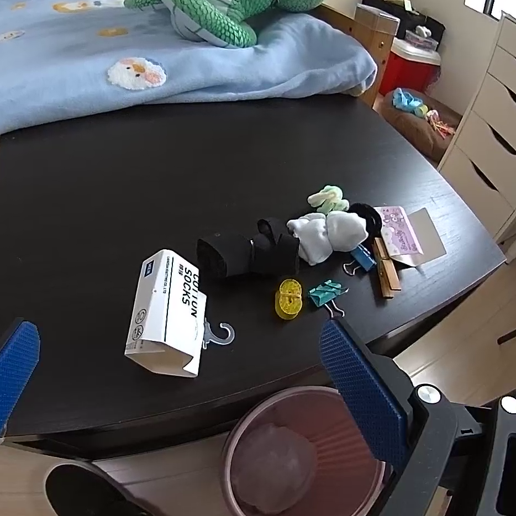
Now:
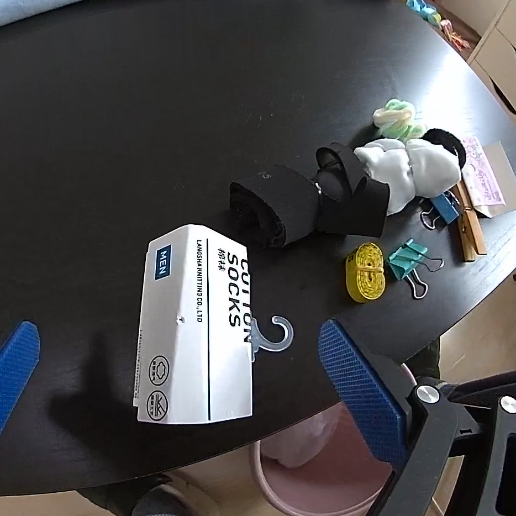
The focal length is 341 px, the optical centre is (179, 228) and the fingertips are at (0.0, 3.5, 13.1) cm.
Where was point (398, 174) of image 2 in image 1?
[315, 234]
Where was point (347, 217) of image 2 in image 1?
[272, 261]
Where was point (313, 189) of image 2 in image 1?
[248, 243]
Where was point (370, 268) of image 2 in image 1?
[290, 294]
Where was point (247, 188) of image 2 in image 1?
[206, 241]
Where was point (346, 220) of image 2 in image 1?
[272, 263]
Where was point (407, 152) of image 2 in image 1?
[326, 219]
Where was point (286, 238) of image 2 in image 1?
[227, 271]
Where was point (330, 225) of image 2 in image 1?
[260, 267]
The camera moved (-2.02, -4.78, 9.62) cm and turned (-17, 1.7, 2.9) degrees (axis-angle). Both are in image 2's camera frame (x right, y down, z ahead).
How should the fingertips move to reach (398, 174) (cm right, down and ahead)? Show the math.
Match in image 1: (315, 234)
Lens distortion: too large to triangulate
Depth by eye ~ 15.9 cm
Right of the camera ~ 12.2 cm
Down from the camera ~ -3.0 cm
From the fingertips = (right, down, depth) - fingertips = (12.2, -3.0, 15.9) - (0.0, 3.5, 13.1) = (12.2, -6.5, 2.8) cm
Between the fingers? no
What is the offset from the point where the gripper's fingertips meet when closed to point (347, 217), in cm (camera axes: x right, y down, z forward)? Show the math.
Match in image 1: (272, 261)
Lens distortion: too large to triangulate
Depth by eye ~ 15.2 cm
Right of the camera ~ 8.2 cm
Down from the camera ~ -0.5 cm
From the fingertips = (right, down, depth) - fingertips = (8.2, -0.5, 15.2) - (0.0, 3.5, 13.1) = (8.2, -4.0, 2.1) cm
Between the fingers? no
